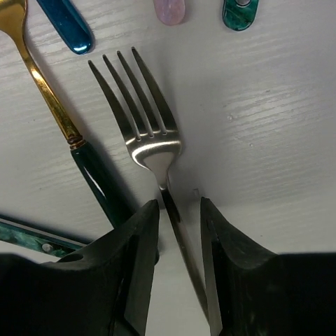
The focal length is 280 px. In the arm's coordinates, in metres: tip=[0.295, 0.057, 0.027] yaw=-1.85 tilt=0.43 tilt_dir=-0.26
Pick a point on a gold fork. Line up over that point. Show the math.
Gold fork: pixel (43, 90)
Where the gripper would land: (179, 201)
Error right in the picture ≈ -0.058 m
Error up in the picture ≈ 0.061 m
Picture right, in the arm's axes = (cos(yaw), sin(yaw)) = (cos(-1.85), sin(-1.85)) = (-0.276, -0.961)
Picture up, in the arm's axes = (-sin(yaw), cos(yaw)) = (0.961, -0.276)
Move = error right × picture right + error up × picture up = -0.058 × (-0.276, -0.961) + 0.061 × (0.961, -0.276) = (0.075, 0.039) m
Goal = tip + move = (0.295, 0.057) + (0.075, 0.039) = (0.370, 0.096) m
Distance to move = √(0.075² + 0.039²) = 0.085 m
Lined up before the move (within 0.02 m)? 0.085 ≥ 0.02, so no
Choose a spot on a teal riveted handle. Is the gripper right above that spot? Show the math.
Teal riveted handle: pixel (13, 231)
Where the gripper would land: (179, 201)
Error right in the picture ≈ -0.096 m
Error up in the picture ≈ -0.016 m
Picture right, in the arm's axes = (cos(yaw), sin(yaw)) = (cos(-1.85), sin(-1.85)) = (-0.276, -0.961)
Picture up, in the arm's axes = (-sin(yaw), cos(yaw)) = (0.961, -0.276)
Move = error right × picture right + error up × picture up = -0.096 × (-0.276, -0.961) + (-0.016) × (0.961, -0.276) = (0.011, 0.097) m
Goal = tip + move = (0.295, 0.057) + (0.011, 0.097) = (0.306, 0.154) m
Distance to move = √(0.011² + 0.097²) = 0.098 m
Lined up (within 0.02 m)? 0.098 ≥ 0.02, so no
